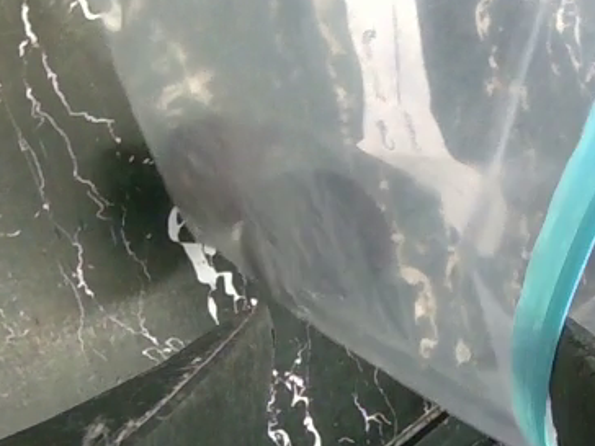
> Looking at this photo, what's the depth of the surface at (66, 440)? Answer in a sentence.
From where the picture was taken, the surface at (66, 440) is about 0.084 m away.
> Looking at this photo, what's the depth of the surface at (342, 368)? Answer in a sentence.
From where the picture was taken, the surface at (342, 368) is about 0.465 m away.
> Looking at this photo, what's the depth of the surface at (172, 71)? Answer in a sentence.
From where the picture was taken, the surface at (172, 71) is about 0.365 m away.
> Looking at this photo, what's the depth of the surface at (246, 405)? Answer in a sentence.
From where the picture was taken, the surface at (246, 405) is about 0.126 m away.
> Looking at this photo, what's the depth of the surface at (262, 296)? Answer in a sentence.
From where the picture was taken, the surface at (262, 296) is about 0.424 m away.
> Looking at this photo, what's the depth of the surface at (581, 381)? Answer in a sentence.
From where the picture was taken, the surface at (581, 381) is about 0.103 m away.
